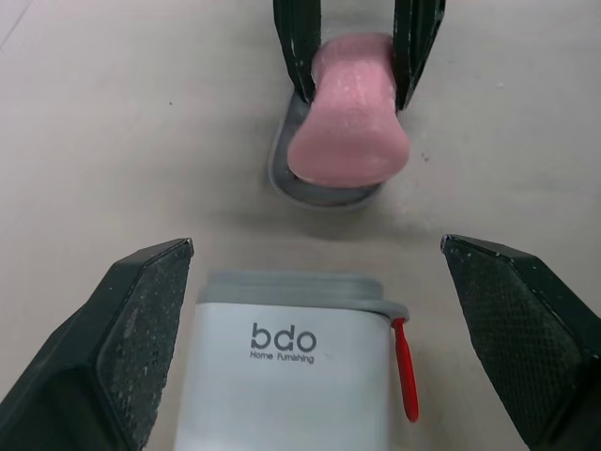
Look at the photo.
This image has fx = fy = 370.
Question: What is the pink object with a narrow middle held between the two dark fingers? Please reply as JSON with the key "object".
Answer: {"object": "bar of soap"}

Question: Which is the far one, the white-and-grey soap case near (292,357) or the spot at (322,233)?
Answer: the spot at (322,233)

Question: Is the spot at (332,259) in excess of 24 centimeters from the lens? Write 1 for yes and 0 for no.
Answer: 0

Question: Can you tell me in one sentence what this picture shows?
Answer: Two dark gripper fingers hold a pink, narrow-waisted bar over a grey dish, while a white container with a grey rim, a red strap and the lettering "bdo Home Furnishing" sits in front on a pale surface.

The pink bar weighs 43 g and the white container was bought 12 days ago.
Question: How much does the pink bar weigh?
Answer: The pink bar weighs 43 g.

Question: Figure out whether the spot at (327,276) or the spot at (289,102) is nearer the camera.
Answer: the spot at (327,276)

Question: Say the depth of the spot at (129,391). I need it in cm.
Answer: approx. 6.3 centimeters

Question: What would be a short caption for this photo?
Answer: Gripper holding a pink bar near a white container

